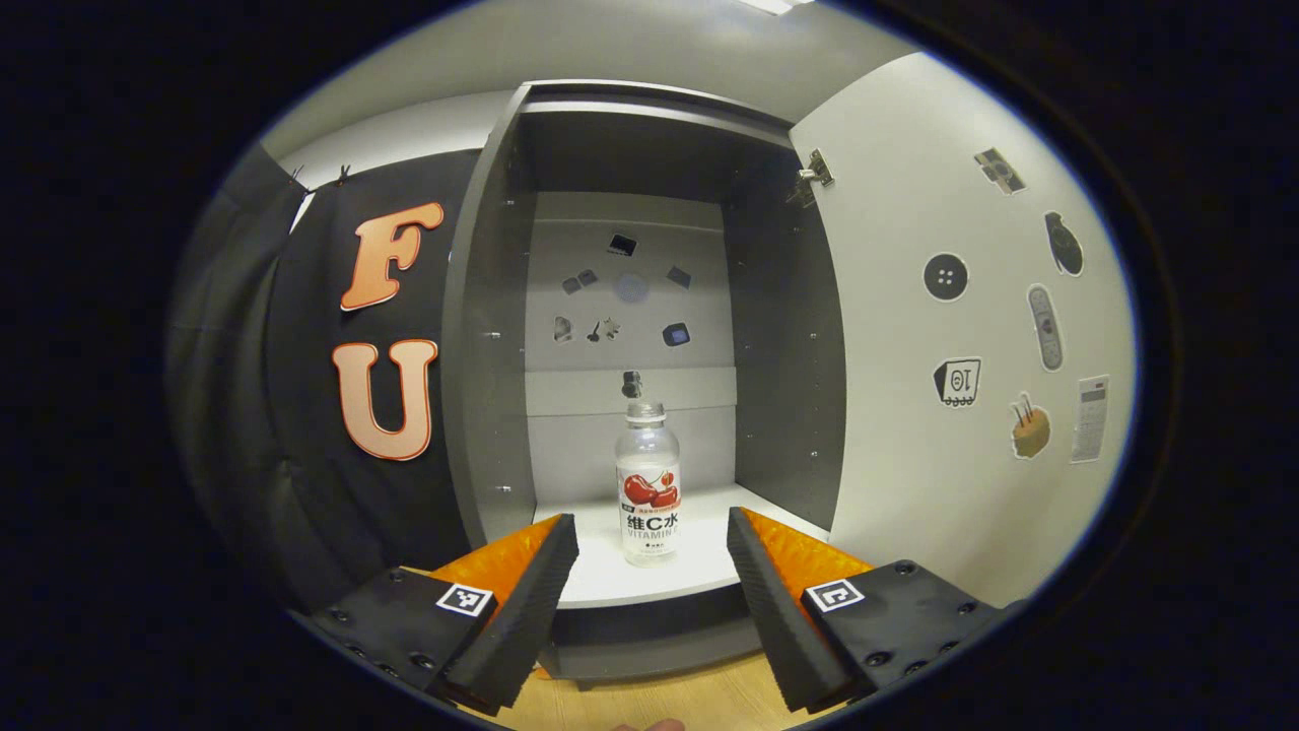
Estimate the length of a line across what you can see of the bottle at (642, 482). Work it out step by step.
Actual span ≈ 6.0 cm
Endpoints: (618, 484), (680, 481)
Span in the image = √((680 - 618)² + (484 - 481)²) = 62 px
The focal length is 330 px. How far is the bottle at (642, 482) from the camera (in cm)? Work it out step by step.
Distance = focal length × actual span / span in the image = 330 × 6.0 / 62 = 31.9 cm
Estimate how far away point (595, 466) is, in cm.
50.0
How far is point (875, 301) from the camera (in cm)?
26.0
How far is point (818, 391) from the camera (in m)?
0.360
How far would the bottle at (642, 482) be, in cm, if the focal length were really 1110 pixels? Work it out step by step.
Distance = focal length × actual span / span in the image = 1110 × 6.0 / 62 = 107.4 cm
